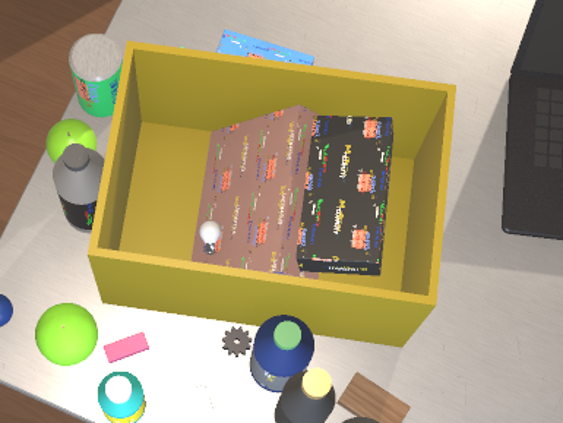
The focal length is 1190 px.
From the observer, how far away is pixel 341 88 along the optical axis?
1.39 meters

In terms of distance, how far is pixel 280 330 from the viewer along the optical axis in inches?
51.65

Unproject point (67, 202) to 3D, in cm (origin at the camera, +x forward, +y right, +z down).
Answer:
(141.0, -25.6, -1.1)

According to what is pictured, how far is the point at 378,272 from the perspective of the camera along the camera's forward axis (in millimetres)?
1317

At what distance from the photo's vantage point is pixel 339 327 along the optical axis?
143.7 cm

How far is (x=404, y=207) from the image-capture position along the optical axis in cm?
155.1

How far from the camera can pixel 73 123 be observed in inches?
59.04

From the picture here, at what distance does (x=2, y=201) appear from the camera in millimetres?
2377

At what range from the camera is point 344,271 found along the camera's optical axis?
1325 mm

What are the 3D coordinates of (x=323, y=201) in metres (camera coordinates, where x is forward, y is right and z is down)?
(1.336, 0.047, -0.011)

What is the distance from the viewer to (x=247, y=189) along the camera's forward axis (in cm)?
142.7

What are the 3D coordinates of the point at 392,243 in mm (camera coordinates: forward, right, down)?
(1534, 141, 41)
